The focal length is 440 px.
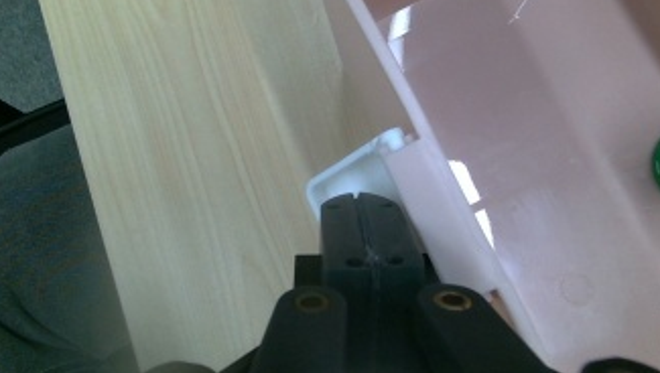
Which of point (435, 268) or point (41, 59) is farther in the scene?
point (41, 59)

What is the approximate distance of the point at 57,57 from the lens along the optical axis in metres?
0.250

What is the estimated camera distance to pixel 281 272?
0.707 feet

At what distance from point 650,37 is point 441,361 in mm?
211

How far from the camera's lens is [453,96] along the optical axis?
212 mm

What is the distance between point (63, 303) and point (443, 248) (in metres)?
0.323

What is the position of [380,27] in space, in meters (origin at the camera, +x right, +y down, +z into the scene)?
(0.025, -0.078, 0.220)

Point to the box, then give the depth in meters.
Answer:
[549, 213], 0.200 meters

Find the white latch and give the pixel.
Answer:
(344, 175)

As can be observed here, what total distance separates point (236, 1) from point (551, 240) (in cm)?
19.8

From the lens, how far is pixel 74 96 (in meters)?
0.246

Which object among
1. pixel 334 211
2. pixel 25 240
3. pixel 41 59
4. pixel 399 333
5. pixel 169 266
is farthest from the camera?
pixel 41 59

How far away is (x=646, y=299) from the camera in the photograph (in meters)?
0.191

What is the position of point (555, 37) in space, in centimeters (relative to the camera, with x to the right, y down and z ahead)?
(10.4, -6.9, 20.9)

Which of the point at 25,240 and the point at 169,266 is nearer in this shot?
the point at 169,266

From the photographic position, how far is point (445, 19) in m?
0.216

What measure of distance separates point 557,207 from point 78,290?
1.037 feet

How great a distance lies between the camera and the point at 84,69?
0.810ft

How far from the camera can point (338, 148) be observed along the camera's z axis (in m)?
0.220
